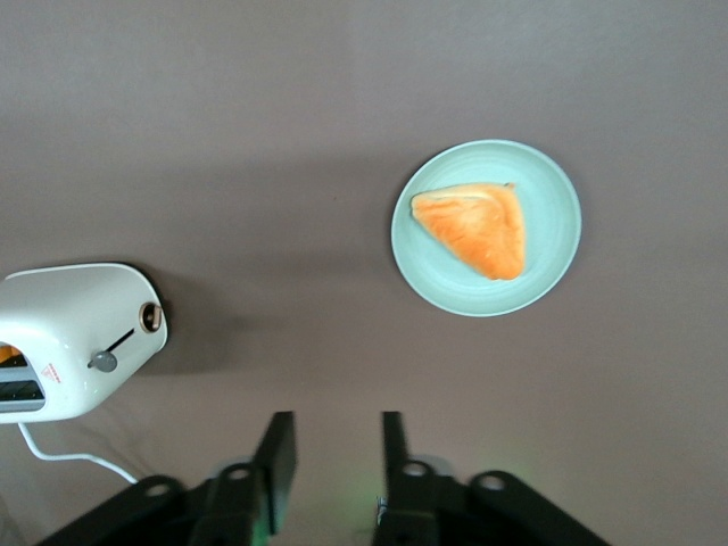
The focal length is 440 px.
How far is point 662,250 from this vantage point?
47.9cm

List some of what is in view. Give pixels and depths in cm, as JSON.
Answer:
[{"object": "grey button", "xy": [105, 362], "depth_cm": 44.4}, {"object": "toaster", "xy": [69, 332], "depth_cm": 43.7}]

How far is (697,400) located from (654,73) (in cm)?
39.9

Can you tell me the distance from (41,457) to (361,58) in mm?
765

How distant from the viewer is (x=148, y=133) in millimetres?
494

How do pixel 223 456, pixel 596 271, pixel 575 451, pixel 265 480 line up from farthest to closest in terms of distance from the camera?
1. pixel 223 456
2. pixel 575 451
3. pixel 596 271
4. pixel 265 480

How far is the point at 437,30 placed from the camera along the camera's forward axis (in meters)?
0.424

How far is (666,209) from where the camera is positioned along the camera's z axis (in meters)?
0.462

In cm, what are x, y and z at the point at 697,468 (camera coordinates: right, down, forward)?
(44.0, 26.0, 58.2)

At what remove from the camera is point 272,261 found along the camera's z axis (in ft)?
1.760

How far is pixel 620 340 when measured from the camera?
0.524m

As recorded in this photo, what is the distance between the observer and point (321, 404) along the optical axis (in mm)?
612

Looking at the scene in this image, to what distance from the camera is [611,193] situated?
463 mm

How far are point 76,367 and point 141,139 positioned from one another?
258mm

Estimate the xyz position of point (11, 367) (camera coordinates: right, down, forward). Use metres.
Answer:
(-0.374, 0.098, 0.455)

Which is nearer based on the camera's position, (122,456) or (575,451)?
(575,451)

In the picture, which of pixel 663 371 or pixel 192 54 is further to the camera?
pixel 663 371

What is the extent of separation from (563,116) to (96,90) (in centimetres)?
50.4
